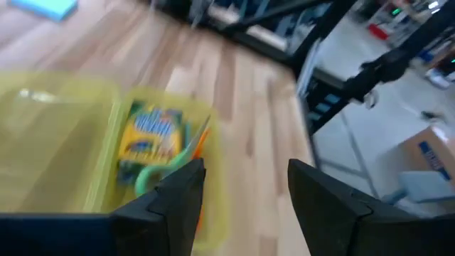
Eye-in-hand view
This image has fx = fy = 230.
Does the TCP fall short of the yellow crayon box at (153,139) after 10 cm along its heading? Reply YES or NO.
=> YES
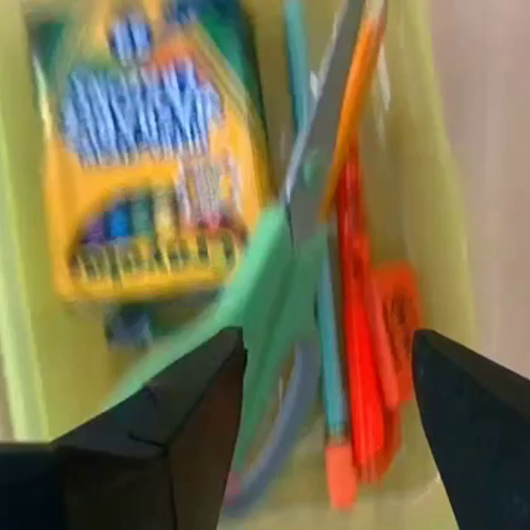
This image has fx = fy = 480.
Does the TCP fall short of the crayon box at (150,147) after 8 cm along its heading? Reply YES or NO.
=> NO
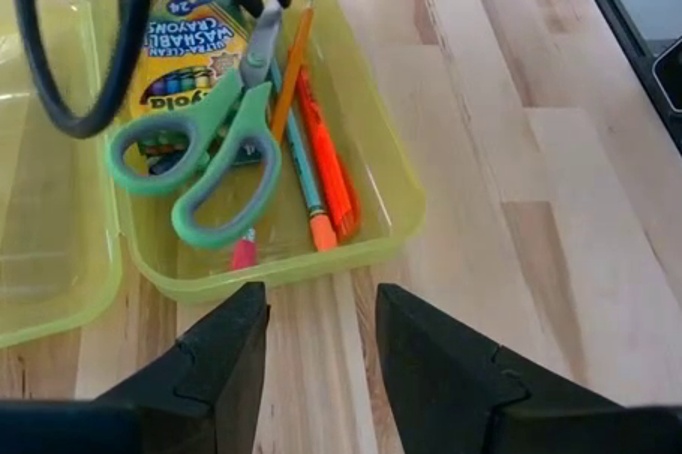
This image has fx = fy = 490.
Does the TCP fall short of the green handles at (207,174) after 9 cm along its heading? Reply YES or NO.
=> YES
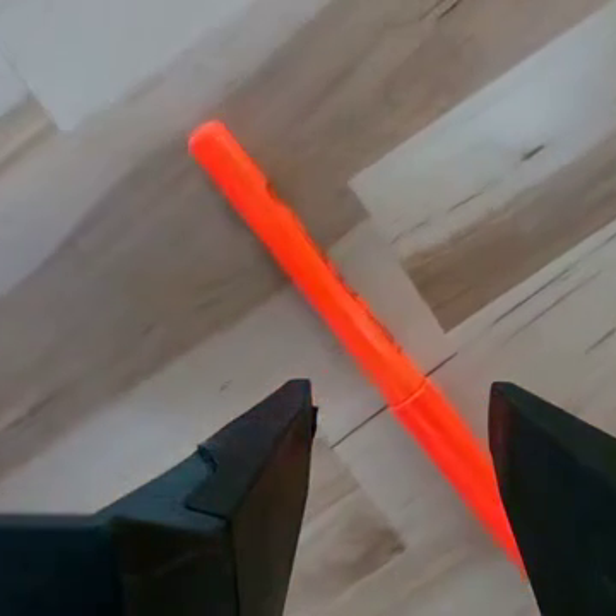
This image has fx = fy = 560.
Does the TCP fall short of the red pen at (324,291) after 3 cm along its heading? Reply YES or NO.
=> NO
